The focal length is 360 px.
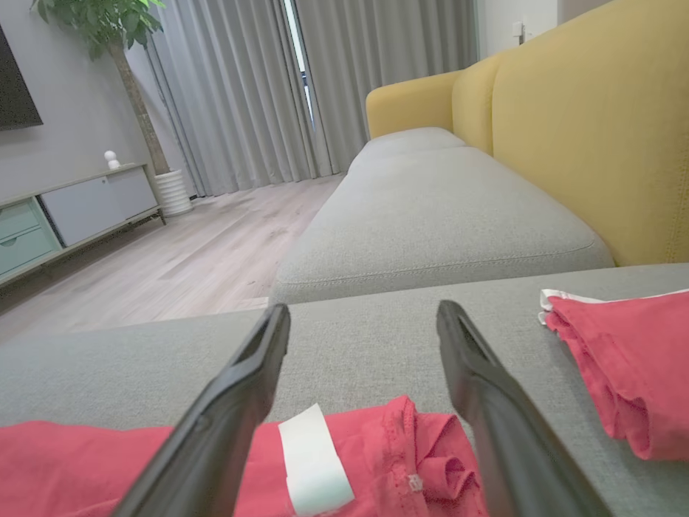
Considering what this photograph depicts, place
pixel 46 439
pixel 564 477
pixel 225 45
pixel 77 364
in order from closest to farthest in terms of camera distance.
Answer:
pixel 564 477
pixel 46 439
pixel 77 364
pixel 225 45

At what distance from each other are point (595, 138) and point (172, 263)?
1938mm

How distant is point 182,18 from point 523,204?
3864mm

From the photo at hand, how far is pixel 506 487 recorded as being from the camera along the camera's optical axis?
5.9cm

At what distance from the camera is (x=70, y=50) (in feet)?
9.066

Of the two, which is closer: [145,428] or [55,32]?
[145,428]

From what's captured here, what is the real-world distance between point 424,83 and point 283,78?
1.526 metres

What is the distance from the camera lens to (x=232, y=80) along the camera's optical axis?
11.601ft

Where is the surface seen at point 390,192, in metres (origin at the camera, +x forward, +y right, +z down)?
(0.879, 0.110, -0.157)

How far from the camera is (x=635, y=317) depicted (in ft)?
0.742

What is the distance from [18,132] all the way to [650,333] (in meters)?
3.142

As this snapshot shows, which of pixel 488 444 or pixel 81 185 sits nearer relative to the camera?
pixel 488 444

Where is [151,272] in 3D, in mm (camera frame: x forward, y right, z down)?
(1904, -998, 76)

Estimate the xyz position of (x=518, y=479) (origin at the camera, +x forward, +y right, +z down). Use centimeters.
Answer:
(5.8, 3.0, 3.8)

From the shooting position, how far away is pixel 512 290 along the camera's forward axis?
0.370m

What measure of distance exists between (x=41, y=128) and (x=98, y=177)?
527mm

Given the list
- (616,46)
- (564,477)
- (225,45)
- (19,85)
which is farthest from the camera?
(225,45)

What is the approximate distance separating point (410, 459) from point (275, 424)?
10.1 centimetres

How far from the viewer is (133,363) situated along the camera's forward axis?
366 millimetres

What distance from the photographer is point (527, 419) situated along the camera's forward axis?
0.216ft

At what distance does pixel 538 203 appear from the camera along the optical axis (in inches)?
25.91

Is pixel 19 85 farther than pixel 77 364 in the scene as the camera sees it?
Yes

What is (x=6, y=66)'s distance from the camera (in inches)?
86.00
